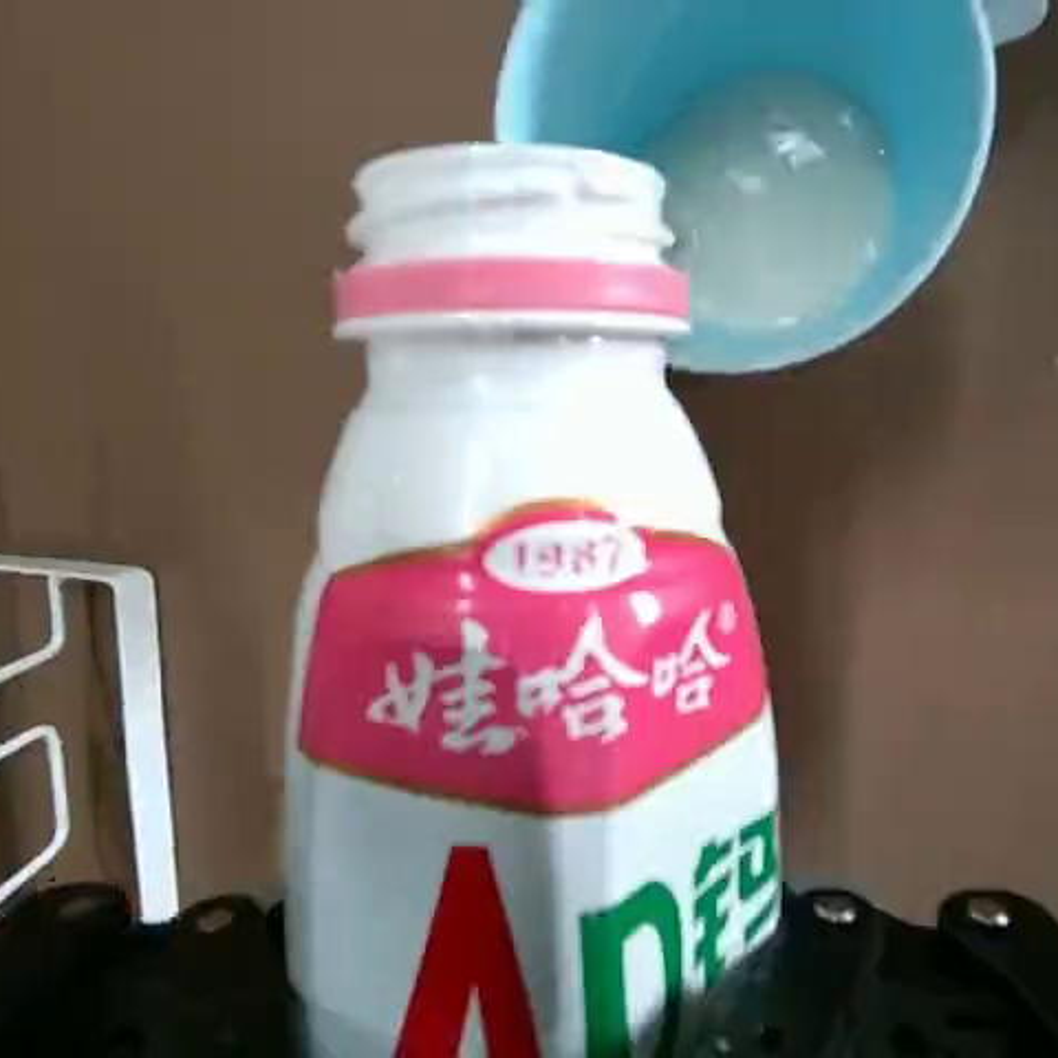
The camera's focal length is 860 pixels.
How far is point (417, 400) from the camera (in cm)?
8.2
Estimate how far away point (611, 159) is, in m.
0.09
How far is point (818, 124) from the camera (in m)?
0.19
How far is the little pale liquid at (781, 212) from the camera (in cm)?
18.9
